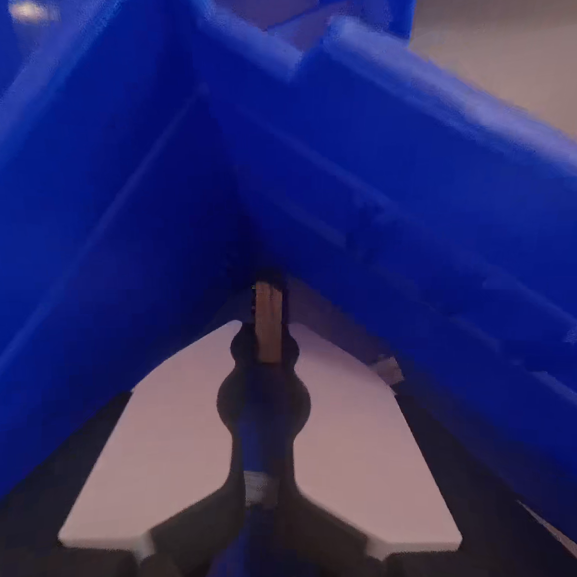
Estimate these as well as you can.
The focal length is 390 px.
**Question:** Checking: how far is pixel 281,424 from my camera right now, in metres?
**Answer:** 0.144

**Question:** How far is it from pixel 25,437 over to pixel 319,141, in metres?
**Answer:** 0.105

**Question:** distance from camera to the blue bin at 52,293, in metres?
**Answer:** 0.084

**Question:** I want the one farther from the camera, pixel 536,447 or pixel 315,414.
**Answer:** pixel 536,447

